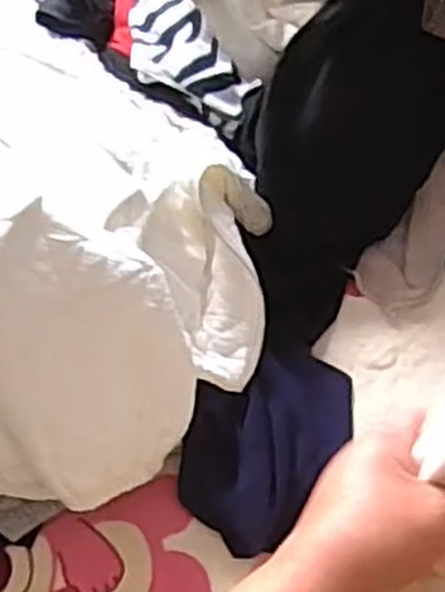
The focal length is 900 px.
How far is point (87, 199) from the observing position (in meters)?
0.84

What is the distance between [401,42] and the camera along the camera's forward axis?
962 mm

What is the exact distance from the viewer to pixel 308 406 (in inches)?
37.18

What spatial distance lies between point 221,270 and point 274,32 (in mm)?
273

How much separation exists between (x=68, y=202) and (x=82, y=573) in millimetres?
379

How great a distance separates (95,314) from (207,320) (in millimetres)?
152

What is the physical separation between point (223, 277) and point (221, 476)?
7.97 inches

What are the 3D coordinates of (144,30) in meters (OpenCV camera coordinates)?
(-0.077, -0.269, 0.992)

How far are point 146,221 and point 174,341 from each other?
4.65 inches

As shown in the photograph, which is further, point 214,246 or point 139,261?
point 214,246

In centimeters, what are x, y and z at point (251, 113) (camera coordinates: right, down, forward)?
(3.3, -18.8, 98.5)

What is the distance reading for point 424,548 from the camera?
39.7 cm

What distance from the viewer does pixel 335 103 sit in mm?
974

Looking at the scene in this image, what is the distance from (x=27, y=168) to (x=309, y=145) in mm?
308

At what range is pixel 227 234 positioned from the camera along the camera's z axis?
0.91 metres

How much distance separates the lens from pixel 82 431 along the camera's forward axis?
2.702ft

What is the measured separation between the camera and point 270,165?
3.209 ft

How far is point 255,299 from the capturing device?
920mm

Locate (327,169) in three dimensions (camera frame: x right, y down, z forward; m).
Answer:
(0.115, -0.135, 0.996)
